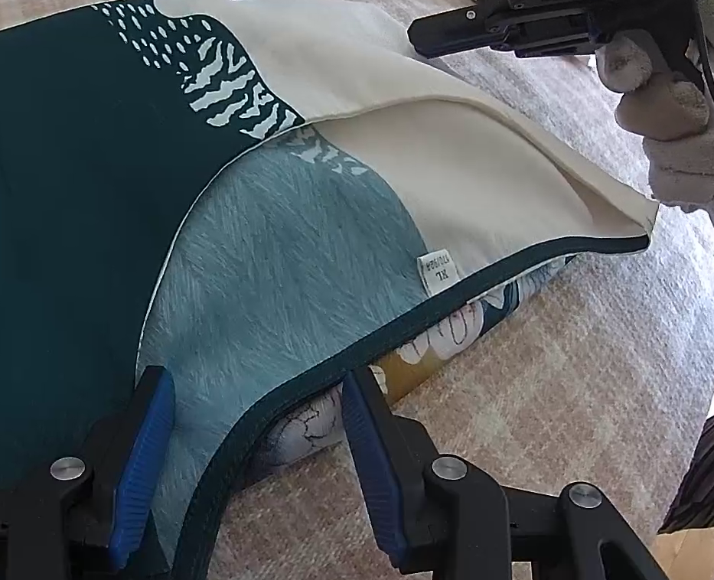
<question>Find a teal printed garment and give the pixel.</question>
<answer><1, 225></answer>
